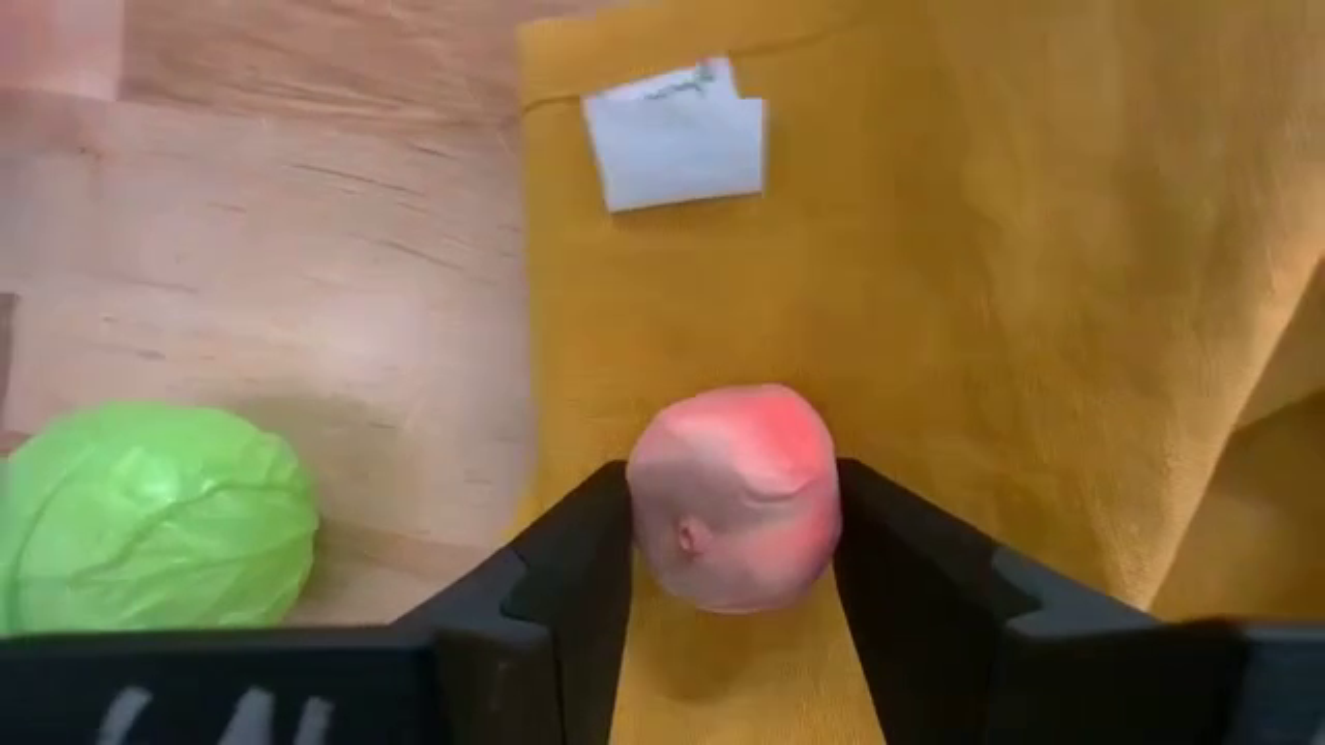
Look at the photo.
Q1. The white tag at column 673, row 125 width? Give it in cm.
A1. 2.7

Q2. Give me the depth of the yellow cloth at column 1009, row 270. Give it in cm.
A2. 9.4

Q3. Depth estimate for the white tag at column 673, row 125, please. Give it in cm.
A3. 10.6

